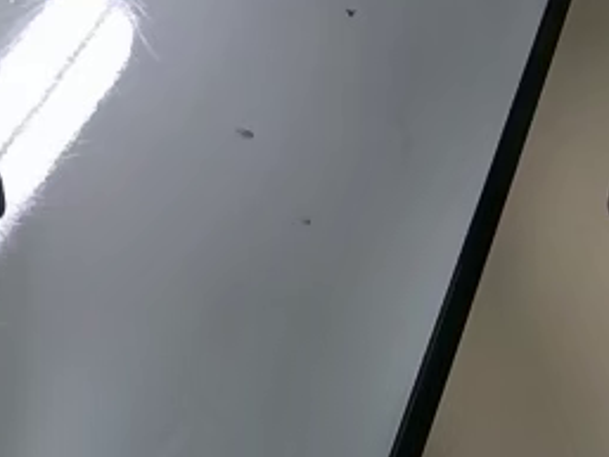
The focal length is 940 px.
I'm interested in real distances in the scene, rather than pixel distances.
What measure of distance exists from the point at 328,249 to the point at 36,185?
1.69 inches

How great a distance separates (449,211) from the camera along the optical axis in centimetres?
14.9

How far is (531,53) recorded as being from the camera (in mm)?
170

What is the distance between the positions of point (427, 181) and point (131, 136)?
47mm

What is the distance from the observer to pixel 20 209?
4.90 inches

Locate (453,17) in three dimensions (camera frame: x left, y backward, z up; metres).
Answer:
(-0.027, -0.167, 0.038)

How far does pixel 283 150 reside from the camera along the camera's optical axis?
14.3 cm

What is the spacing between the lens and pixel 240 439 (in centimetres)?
12.4

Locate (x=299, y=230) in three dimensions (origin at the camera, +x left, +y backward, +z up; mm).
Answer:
(1, -139, 0)

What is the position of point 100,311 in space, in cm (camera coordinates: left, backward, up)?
(2.7, -12.4, -1.1)

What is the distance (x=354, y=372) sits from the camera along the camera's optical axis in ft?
0.433

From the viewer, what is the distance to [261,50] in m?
0.149

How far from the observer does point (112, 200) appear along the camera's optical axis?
0.427ft

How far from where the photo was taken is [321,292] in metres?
0.136
